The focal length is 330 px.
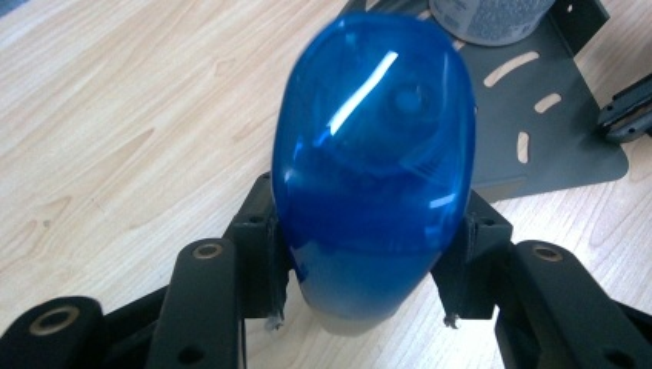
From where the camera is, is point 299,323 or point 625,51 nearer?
point 299,323

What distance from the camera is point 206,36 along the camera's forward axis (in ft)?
0.911

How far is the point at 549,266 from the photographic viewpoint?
6.7cm

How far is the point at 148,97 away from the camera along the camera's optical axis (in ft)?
0.844

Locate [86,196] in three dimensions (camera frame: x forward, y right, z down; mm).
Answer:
(229, -165, 8)

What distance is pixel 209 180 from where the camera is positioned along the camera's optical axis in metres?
0.231

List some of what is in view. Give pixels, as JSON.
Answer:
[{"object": "blue-capped bottle", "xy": [372, 162]}]

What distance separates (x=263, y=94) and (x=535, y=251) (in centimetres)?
22.2

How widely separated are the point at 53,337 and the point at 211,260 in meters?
0.027

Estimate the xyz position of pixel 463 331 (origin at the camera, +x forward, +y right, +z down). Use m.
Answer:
(0.190, 0.080, 0.085)

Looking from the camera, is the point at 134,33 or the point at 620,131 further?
the point at 134,33

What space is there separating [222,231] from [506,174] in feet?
0.635

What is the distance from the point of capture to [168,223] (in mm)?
220

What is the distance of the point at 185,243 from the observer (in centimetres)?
21.5

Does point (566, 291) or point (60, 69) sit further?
point (60, 69)

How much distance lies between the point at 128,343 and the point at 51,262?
20.4 centimetres

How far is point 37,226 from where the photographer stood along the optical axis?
22.2 cm

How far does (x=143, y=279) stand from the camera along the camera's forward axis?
207 mm
